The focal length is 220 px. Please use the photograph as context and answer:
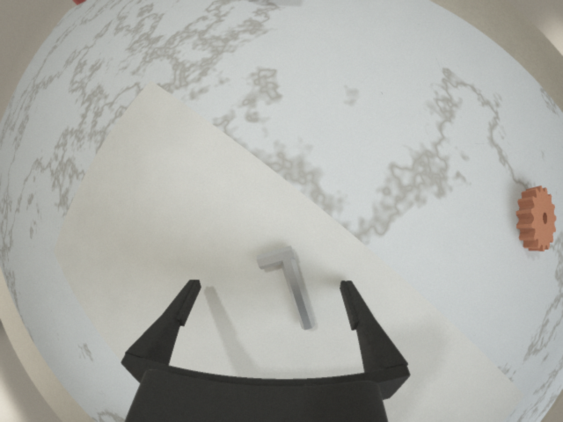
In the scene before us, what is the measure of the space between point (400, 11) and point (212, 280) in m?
0.294

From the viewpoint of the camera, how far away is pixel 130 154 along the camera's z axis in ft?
0.487

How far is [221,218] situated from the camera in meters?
0.134

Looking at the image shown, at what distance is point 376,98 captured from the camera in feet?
0.431

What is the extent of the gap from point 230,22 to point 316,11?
0.080 m

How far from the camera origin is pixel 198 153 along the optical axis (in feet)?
0.461

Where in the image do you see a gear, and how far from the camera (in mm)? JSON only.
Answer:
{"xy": [529, 219], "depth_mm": 96}

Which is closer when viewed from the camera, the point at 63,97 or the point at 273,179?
the point at 273,179

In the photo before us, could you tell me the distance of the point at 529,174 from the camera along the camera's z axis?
0.110 metres

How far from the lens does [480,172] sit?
11.8 centimetres

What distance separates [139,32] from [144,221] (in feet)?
0.791

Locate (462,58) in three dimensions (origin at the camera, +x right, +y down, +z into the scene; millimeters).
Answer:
(172, -145, 126)

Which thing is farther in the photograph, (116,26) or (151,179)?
(116,26)

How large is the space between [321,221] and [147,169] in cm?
13.0

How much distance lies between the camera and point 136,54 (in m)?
0.165

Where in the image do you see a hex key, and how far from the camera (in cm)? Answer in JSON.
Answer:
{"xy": [292, 280], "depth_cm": 11.9}

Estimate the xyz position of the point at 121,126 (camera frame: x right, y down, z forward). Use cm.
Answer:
(-14.2, -7.6, 15.4)

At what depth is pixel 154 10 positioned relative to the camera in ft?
0.576

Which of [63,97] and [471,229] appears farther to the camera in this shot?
[63,97]
